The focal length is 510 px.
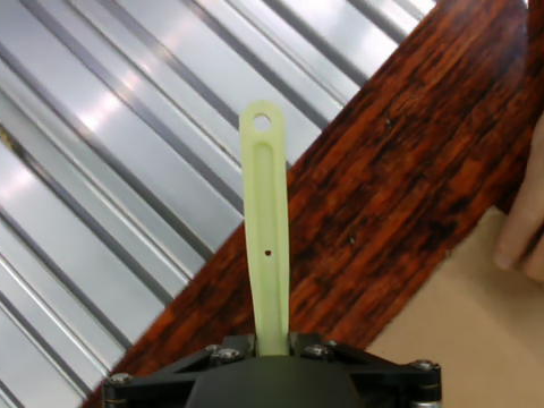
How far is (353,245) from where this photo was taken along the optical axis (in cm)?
33.7

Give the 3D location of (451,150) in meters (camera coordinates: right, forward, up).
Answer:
(0.120, 0.341, 0.036)

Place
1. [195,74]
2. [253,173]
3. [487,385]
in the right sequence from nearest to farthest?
[253,173], [487,385], [195,74]

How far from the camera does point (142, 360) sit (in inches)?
13.33

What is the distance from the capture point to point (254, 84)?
1.185 ft

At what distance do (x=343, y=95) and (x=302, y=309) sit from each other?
14.9 cm

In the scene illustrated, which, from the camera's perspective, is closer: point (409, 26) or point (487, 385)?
point (487, 385)

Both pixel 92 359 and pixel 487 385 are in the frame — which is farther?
pixel 92 359

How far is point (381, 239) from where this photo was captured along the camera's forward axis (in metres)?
0.336

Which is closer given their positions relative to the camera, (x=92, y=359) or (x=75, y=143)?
(x=92, y=359)

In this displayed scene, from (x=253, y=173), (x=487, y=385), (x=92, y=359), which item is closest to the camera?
(x=253, y=173)

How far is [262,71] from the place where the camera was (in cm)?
36.2

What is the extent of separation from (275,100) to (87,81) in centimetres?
13.7

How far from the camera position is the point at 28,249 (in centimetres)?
35.7

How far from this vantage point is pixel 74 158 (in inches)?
14.37

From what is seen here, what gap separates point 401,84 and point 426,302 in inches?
5.79

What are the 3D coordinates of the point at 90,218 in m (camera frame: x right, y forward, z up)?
(-0.126, 0.357, -0.010)

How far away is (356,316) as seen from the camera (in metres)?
0.330

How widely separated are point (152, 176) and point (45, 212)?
79 millimetres

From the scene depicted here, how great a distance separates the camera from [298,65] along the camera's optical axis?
1.182 feet

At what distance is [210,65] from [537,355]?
0.288 meters

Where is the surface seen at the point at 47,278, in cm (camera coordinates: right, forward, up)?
(-15.4, 35.3, -5.1)

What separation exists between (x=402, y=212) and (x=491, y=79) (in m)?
0.108
